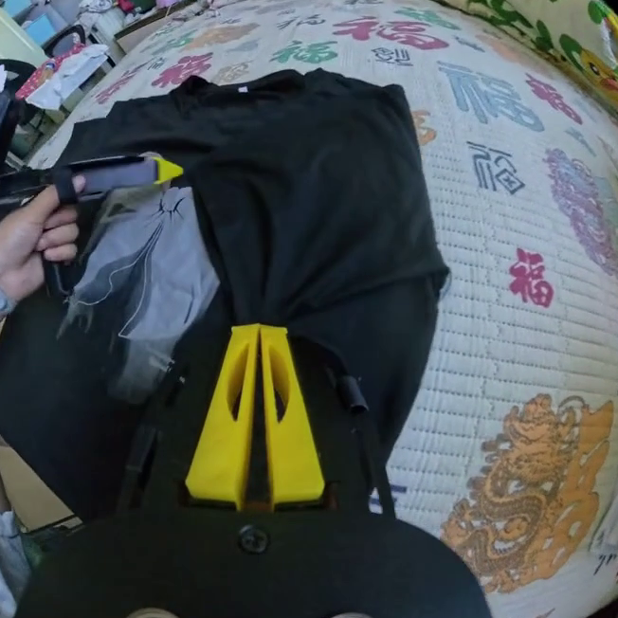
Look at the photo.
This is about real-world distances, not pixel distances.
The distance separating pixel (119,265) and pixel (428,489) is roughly 12.6in.
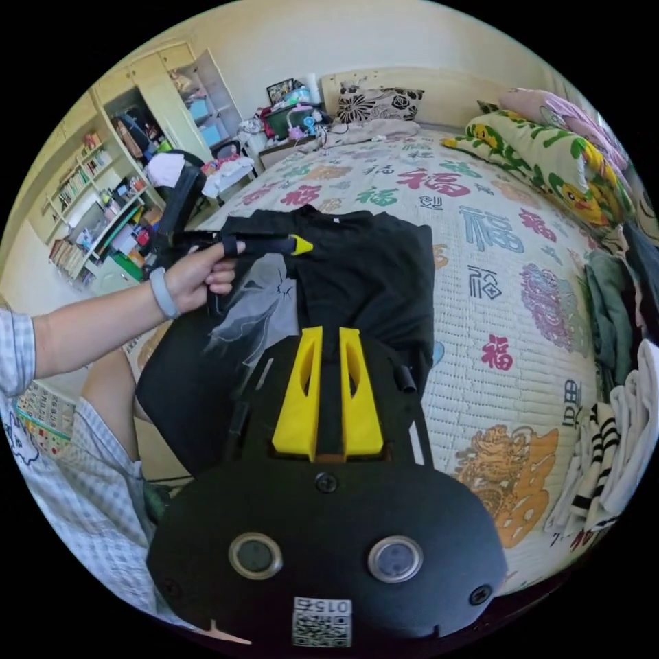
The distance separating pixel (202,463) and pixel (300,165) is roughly 44.1in.
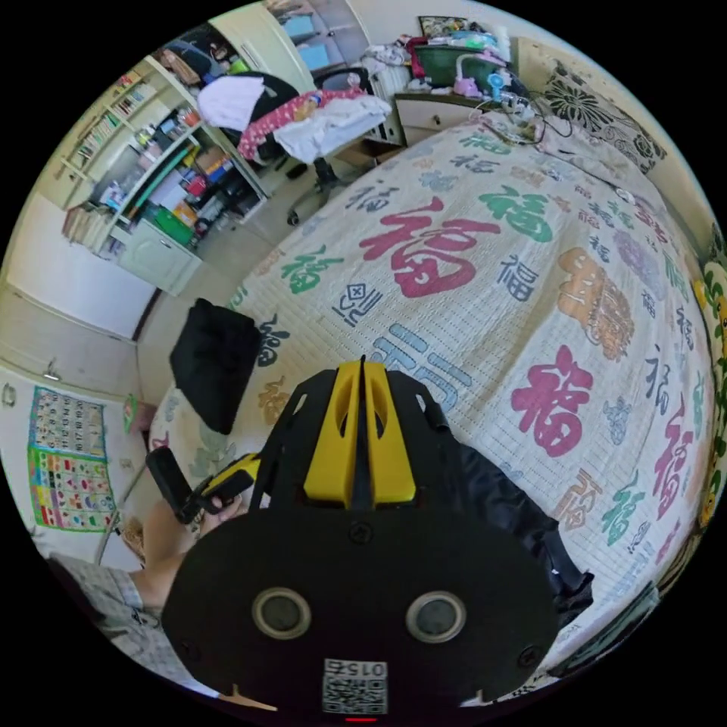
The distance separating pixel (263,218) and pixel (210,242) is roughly 25.3in.
